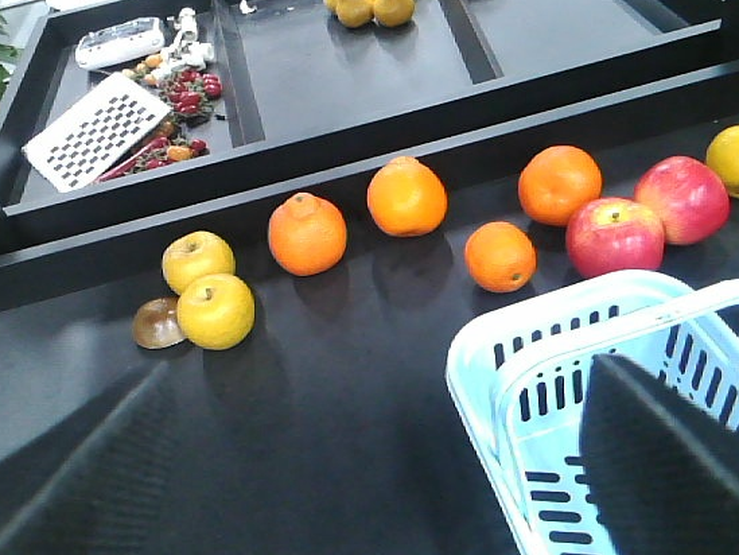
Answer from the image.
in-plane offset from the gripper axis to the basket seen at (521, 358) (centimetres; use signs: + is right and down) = 8, 12
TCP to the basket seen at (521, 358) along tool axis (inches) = 8
